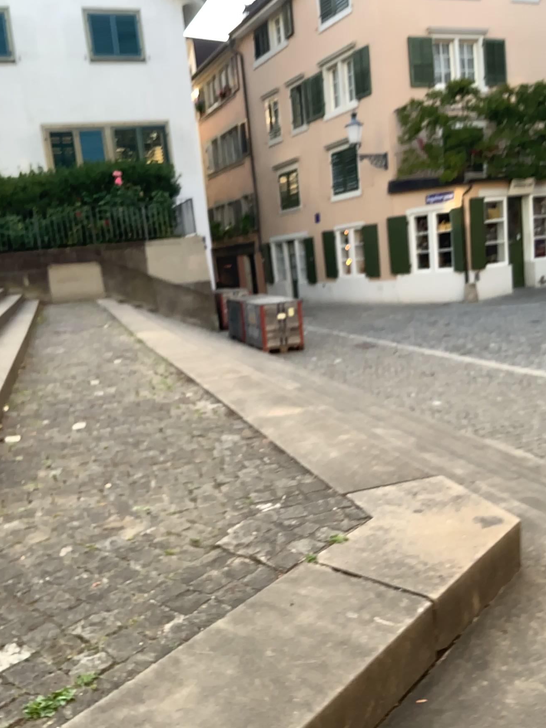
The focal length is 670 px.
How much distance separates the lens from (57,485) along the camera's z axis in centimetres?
233

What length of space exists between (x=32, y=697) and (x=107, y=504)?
0.90 metres

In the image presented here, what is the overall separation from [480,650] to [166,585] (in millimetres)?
727

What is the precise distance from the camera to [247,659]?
127cm

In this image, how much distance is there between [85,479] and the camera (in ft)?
7.77

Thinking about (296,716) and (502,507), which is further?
(502,507)

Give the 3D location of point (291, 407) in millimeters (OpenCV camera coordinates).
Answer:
(81, 201, 3048)

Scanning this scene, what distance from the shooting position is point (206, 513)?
1.98 m

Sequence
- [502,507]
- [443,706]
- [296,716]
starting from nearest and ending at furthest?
[296,716] < [443,706] < [502,507]

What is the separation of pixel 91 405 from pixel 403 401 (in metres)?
2.13

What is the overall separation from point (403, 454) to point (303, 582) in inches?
35.3

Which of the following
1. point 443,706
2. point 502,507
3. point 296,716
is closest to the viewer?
point 296,716

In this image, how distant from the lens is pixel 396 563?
1.57m

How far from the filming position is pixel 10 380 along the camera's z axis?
12.8 feet

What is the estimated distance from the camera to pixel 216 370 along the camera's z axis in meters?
4.03

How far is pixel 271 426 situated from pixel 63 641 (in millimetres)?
1482

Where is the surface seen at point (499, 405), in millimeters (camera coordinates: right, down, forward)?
(1600, 291, 4761)

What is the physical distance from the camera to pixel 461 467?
2448mm

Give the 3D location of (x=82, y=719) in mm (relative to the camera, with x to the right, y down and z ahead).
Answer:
(-333, 622, 1161)

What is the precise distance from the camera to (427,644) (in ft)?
4.63

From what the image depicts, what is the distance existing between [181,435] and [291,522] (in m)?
1.07

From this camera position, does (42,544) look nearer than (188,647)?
No
